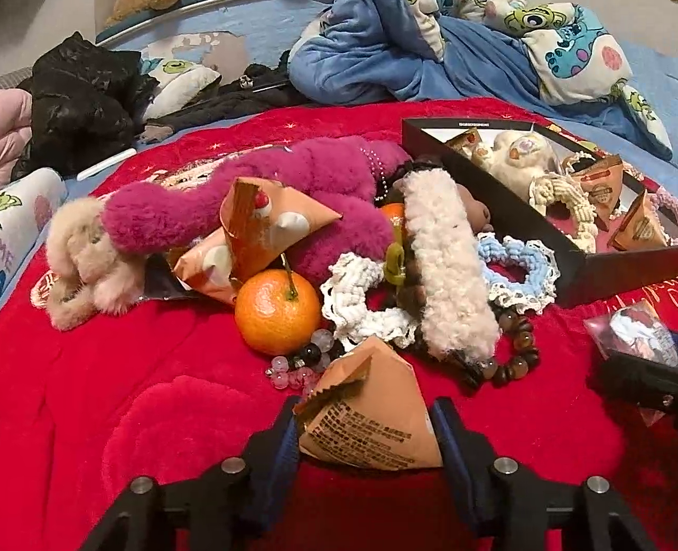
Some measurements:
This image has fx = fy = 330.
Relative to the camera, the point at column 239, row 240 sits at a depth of 128 mm.
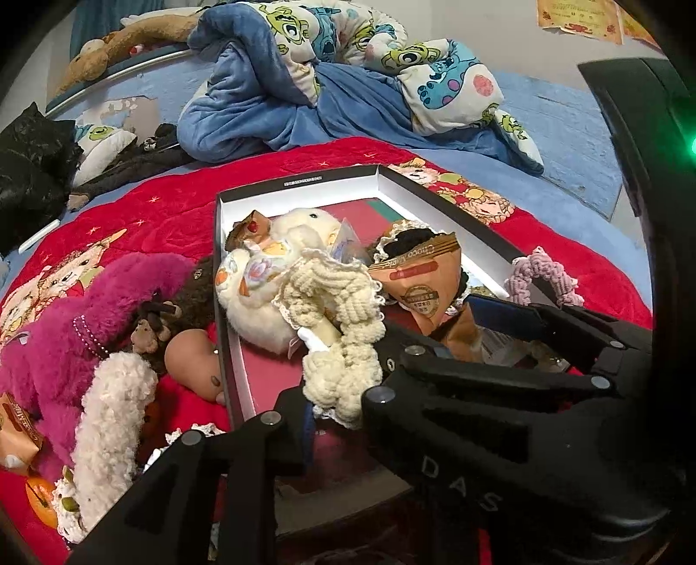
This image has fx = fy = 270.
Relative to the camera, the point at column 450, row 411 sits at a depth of 57 mm.
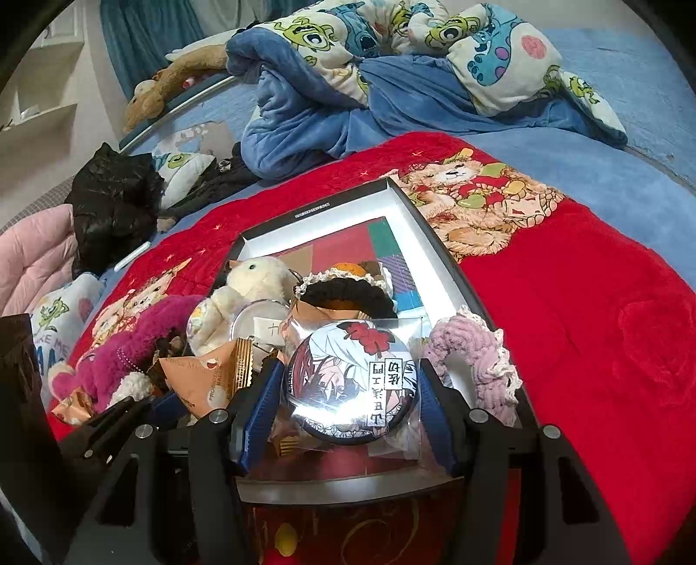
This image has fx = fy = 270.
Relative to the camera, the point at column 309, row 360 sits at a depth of 117 mm.
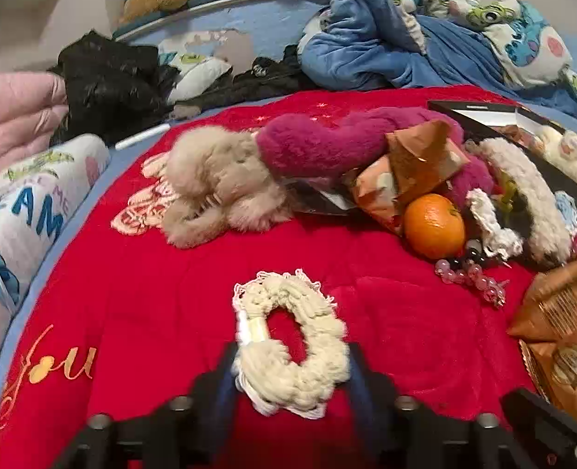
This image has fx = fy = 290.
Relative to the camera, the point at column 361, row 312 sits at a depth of 127 mm.
